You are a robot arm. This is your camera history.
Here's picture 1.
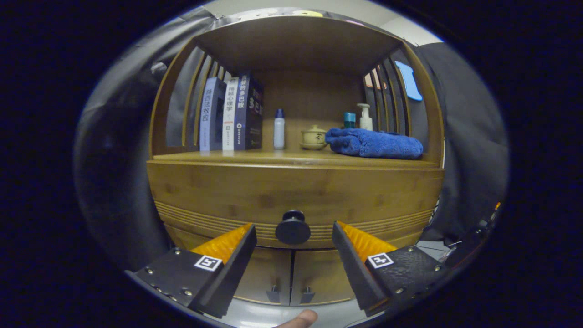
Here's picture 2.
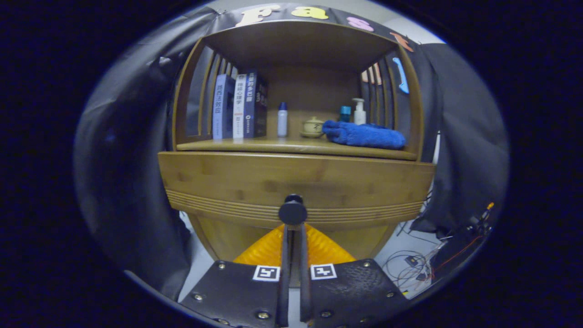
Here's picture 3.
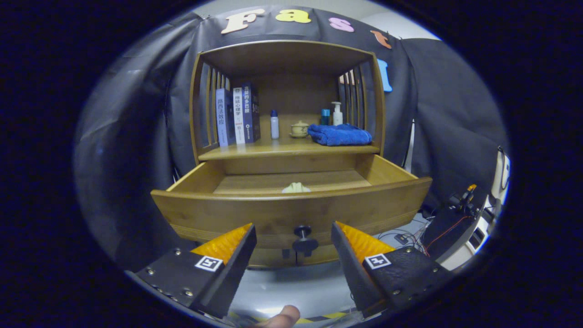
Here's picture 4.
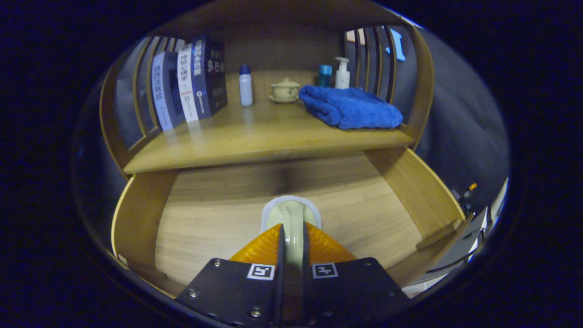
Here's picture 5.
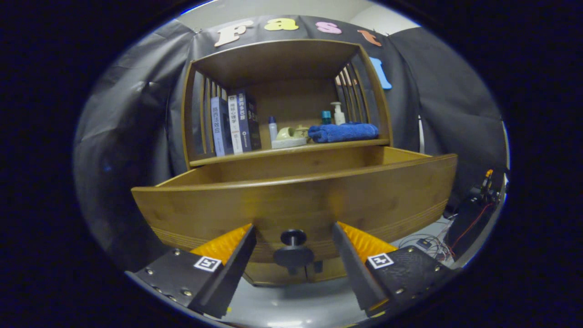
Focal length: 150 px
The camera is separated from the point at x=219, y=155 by 0.474 m.
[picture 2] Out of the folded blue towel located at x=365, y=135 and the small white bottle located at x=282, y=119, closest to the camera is the folded blue towel.
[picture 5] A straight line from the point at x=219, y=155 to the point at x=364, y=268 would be 0.529 m long.
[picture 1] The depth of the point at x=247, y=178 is 0.162 m.
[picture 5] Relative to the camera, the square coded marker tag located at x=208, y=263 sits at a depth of 0.060 m.
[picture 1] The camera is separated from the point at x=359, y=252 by 0.084 m.
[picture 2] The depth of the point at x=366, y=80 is 0.466 m.
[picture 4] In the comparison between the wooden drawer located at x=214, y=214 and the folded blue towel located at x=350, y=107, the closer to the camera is the folded blue towel.
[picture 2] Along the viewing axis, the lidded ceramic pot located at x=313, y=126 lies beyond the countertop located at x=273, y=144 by 0.213 m.
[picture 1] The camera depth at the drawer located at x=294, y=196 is 0.165 m.
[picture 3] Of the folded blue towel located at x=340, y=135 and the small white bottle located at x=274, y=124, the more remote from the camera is the small white bottle.
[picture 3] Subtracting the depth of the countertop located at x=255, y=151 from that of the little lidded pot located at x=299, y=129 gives 0.208 m.
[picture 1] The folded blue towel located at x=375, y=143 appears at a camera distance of 0.206 m.
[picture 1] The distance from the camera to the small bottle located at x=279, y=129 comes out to 0.408 m.
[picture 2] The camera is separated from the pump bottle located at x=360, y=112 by 0.466 m.
